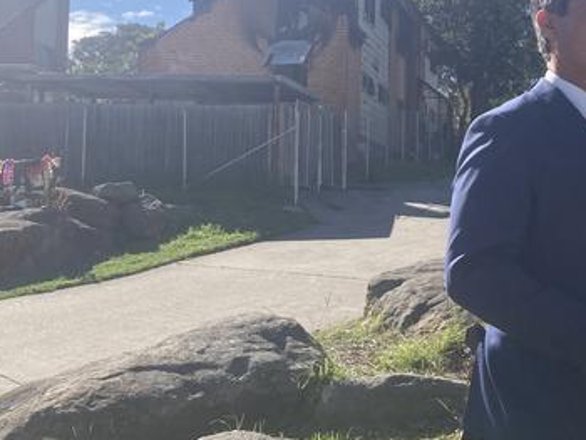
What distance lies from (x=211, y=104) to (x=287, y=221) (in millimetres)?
5301

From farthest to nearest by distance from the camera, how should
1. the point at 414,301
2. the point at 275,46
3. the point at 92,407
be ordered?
1. the point at 275,46
2. the point at 414,301
3. the point at 92,407

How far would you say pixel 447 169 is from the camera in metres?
32.4

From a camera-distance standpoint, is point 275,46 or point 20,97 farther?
point 275,46

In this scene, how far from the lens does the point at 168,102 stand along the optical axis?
20993 millimetres

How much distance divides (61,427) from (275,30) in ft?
81.2

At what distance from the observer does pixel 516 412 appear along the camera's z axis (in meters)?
2.07

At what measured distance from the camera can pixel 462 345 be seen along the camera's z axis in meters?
6.27

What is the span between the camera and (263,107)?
63.2 feet

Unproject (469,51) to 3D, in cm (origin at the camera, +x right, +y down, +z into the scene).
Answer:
(711, -681, 3954)

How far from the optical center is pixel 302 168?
19.7m

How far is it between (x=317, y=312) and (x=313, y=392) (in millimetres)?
4084

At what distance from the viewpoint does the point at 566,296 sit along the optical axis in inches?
78.3

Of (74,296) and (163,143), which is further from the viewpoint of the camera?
(163,143)

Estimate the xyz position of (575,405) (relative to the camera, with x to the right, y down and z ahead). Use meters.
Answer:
(0.58, 0.38, 2.04)

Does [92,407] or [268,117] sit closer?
[92,407]

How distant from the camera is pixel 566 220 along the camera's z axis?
6.81 feet

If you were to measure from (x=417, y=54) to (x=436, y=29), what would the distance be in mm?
1382

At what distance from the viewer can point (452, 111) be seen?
45.4 m

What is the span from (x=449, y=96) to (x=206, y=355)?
42.2 m

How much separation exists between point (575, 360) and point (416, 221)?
49.8 ft

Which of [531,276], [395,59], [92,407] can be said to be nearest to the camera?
[531,276]

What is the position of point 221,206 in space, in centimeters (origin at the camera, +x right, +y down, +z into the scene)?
(-123, -23, 1701)
